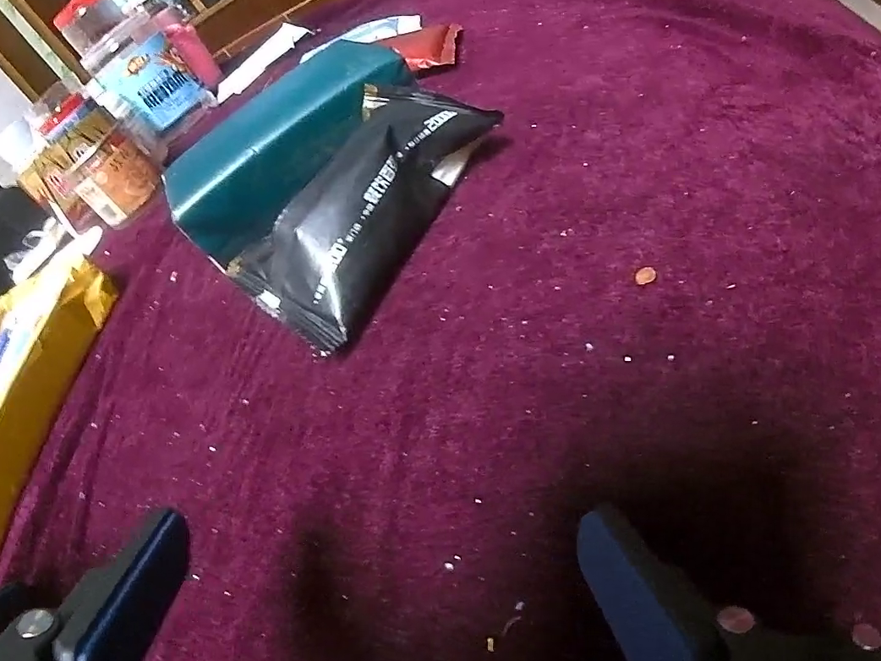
Horizontal centring requires the teal box at x=229, y=187 to move toward the right.
Seen from the camera, the offset of the teal box at x=229, y=187 from the black pouch at x=333, y=252 is 5.8 cm left, 4.6 cm up and 4.9 cm forward.
